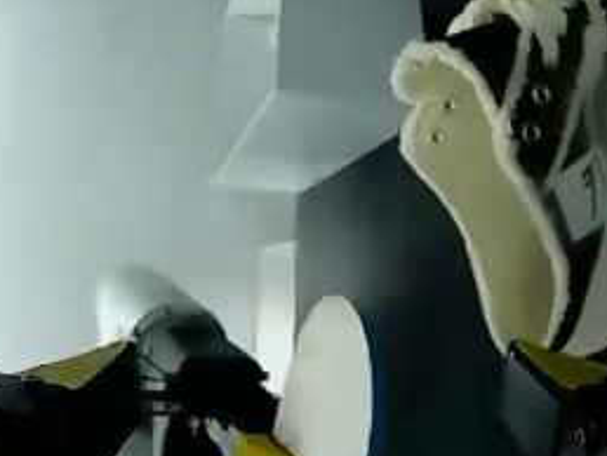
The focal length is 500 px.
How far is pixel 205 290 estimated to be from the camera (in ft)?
5.38

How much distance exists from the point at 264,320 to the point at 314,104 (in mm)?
1219

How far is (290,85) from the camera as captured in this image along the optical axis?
14.90 inches

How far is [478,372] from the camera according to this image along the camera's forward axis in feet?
1.10

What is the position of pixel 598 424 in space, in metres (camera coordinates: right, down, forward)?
(0.045, 0.032, 0.063)

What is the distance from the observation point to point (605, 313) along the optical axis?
0.675ft

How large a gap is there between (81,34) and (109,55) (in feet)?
0.46

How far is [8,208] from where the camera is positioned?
4.741 feet

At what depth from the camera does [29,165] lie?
58.05 inches

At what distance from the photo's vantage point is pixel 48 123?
1.50 meters

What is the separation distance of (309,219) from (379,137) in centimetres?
25.8

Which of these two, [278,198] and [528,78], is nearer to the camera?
[528,78]

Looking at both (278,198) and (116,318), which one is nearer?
(116,318)

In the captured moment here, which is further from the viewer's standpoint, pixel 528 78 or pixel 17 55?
pixel 17 55

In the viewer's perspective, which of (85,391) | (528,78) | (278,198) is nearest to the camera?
(85,391)

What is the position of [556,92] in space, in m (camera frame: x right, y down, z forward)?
(0.106, -0.055, 0.184)

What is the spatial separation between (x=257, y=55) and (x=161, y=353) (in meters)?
0.54

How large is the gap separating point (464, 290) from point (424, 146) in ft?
0.52

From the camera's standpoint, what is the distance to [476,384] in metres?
0.34

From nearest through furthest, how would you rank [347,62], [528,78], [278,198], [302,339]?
1. [528,78]
2. [302,339]
3. [347,62]
4. [278,198]

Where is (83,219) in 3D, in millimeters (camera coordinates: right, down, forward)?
(-724, -15, 1527)

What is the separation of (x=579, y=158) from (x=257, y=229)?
5.027 ft

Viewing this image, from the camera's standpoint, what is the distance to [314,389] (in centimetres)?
24.4
